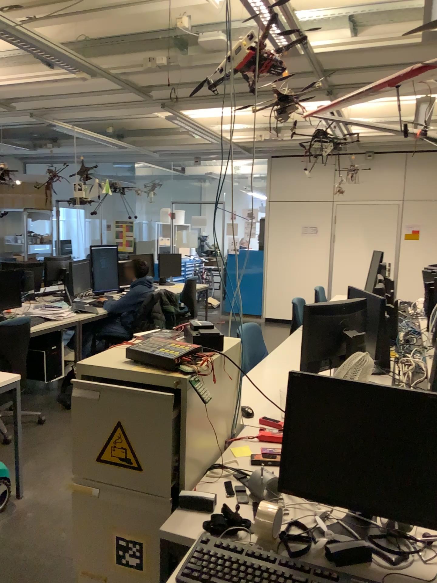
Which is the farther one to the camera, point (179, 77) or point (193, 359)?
point (179, 77)

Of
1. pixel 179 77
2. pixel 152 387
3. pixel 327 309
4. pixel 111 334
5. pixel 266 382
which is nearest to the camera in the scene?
pixel 152 387

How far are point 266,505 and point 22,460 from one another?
2318 millimetres

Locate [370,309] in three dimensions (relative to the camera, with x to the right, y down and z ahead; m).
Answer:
(0.80, 0.13, 2.52)

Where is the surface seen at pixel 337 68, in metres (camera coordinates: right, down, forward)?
(0.90, -1.64, 3.65)

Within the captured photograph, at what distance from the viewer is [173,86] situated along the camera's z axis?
4.16 metres

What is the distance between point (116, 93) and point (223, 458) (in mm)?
3781

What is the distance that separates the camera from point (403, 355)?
12.3ft

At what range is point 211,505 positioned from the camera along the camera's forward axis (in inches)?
56.2

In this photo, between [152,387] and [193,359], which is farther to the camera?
[193,359]

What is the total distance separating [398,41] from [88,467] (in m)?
3.35

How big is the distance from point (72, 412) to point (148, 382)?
31 cm

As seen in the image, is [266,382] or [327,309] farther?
[266,382]

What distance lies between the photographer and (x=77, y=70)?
3.73 metres

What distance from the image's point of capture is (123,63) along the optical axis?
398cm

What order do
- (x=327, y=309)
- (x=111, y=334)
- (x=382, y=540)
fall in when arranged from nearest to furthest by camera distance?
(x=382, y=540) → (x=327, y=309) → (x=111, y=334)

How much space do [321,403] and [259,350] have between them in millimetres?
1904

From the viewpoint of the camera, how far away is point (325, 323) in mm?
2404

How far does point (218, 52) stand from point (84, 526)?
11.1 feet

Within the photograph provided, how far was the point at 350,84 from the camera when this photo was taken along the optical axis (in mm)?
3688

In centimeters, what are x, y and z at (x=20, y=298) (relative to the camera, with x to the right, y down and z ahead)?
(-188, 13, 461)

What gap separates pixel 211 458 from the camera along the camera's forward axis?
5.81 feet

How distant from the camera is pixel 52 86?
14.7 ft
